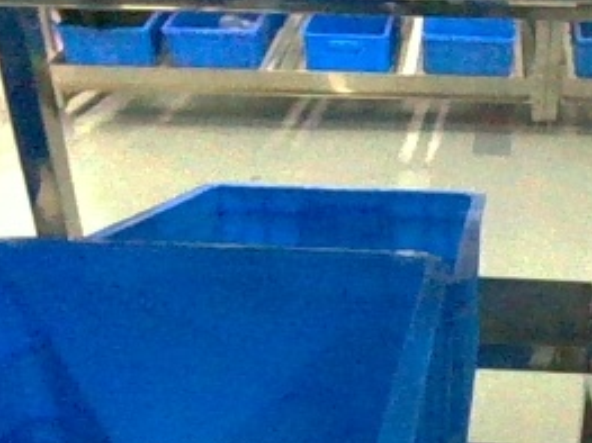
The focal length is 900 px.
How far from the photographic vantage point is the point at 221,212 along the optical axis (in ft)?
3.656

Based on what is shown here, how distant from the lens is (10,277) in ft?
2.221

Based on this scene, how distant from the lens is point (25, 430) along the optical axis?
0.710m

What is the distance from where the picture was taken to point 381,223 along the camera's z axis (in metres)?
1.091

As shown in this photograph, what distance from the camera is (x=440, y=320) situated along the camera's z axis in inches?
20.56

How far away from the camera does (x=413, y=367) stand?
17.55 inches

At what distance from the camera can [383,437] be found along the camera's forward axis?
0.381 m
